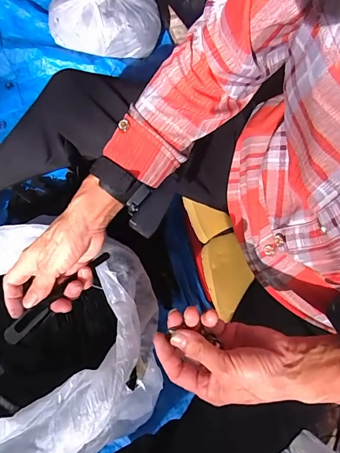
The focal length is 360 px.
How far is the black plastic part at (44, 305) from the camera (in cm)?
39.3
